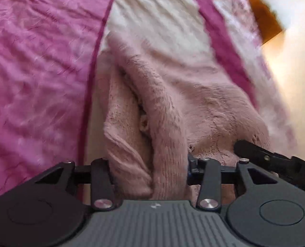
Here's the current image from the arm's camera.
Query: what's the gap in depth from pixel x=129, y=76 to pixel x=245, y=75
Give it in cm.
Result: approx. 35.4 cm
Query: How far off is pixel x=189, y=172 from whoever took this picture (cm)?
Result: approx. 10.7 cm
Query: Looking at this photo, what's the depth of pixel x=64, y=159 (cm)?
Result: approx. 15.4 cm
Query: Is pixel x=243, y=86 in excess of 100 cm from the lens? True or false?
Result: false
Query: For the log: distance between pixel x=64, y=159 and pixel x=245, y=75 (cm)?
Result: approx. 53.2 cm
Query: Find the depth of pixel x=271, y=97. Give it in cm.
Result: approx. 57.7 cm
